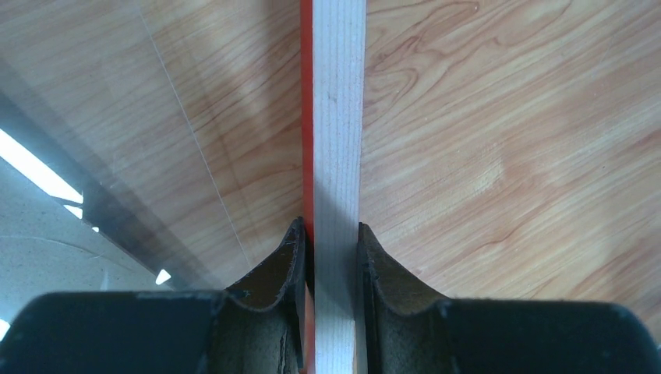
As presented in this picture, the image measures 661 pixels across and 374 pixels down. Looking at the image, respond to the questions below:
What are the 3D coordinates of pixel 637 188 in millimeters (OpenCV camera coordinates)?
(202, -1, 224)

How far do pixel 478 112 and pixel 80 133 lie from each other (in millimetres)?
162

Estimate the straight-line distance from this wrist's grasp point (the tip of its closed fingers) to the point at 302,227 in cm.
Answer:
2.0

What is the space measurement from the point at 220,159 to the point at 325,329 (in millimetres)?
76

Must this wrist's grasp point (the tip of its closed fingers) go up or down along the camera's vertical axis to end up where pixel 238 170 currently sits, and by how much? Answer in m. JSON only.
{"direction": "up", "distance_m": 0.025}

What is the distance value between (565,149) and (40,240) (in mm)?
247

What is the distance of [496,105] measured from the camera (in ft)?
0.53

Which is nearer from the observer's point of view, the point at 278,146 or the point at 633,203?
the point at 278,146

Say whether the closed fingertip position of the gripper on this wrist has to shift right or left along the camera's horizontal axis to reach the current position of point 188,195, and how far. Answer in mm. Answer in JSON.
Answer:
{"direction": "left", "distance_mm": 56}

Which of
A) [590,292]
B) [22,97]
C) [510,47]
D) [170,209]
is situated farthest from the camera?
[590,292]

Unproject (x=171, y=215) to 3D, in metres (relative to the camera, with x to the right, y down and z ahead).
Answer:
(-0.065, 0.010, 0.132)

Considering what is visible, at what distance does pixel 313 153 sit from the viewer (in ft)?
0.35

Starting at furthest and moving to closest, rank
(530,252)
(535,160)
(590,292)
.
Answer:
(590,292) > (530,252) > (535,160)

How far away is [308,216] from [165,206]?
0.183ft

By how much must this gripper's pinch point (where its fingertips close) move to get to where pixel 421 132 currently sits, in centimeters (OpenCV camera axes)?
(4.0, -4.4, 0.4)

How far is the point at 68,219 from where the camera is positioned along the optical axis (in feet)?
0.39

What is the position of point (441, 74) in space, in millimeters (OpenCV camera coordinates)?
(46, -50, 146)

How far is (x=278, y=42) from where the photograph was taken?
4.74 inches

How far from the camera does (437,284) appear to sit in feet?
0.65

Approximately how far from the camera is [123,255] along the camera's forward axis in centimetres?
12.9

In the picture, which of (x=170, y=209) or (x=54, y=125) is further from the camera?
(x=170, y=209)

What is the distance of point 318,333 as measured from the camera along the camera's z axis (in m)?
0.13

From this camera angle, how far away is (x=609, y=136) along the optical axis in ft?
0.64

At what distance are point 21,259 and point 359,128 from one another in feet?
0.42

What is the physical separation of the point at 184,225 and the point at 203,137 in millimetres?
37

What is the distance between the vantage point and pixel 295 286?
3.33 inches

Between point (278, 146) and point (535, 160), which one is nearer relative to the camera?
point (278, 146)
